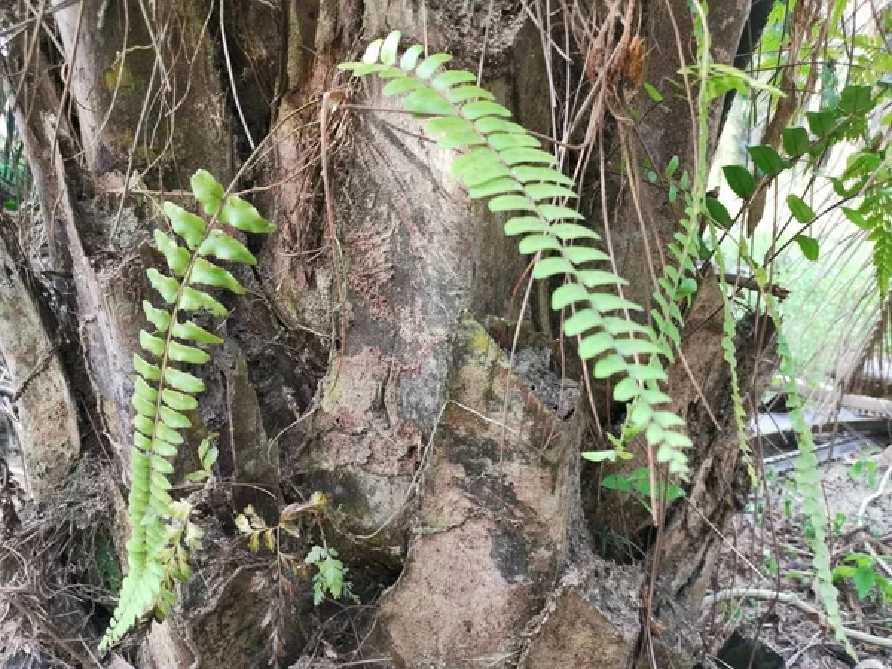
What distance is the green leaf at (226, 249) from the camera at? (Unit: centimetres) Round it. 68 cm
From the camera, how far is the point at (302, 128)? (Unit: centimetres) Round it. 83 cm
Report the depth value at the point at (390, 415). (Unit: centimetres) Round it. 83 cm
